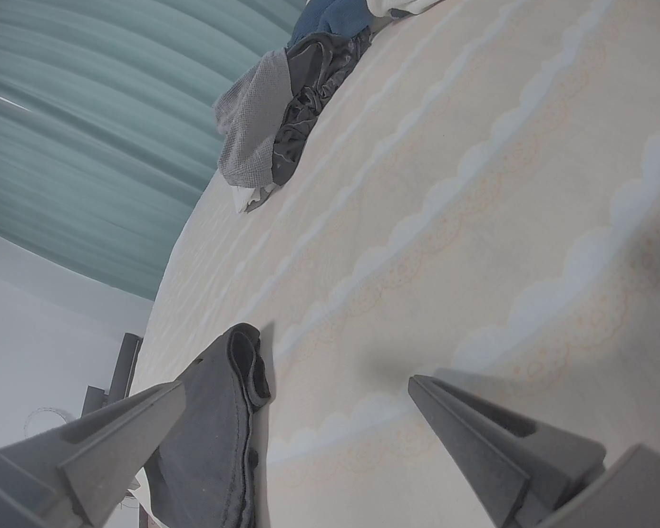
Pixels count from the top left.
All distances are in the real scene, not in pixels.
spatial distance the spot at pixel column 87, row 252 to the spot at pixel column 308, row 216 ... 2709 mm
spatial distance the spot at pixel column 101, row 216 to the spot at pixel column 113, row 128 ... 804 mm
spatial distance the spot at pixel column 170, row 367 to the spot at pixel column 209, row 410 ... 342 mm
